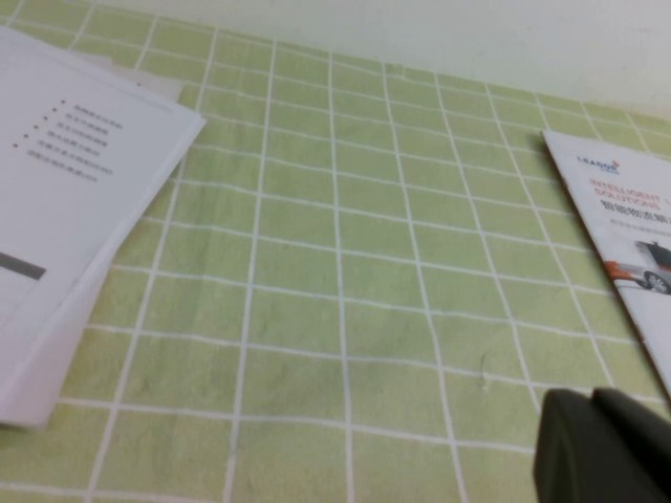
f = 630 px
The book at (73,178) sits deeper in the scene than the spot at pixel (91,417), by 0.083 m.
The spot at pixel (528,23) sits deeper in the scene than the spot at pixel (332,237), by 0.182 m.
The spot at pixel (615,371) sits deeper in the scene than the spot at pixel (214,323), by 0.048 m.
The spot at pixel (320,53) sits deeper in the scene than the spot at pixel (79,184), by 0.217 m.
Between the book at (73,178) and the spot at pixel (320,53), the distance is 0.286 m.
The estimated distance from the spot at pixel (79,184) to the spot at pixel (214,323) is 0.109 m.
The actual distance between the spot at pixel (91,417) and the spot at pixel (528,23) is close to 0.488 m.
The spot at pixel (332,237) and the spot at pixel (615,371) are 0.176 m apart.
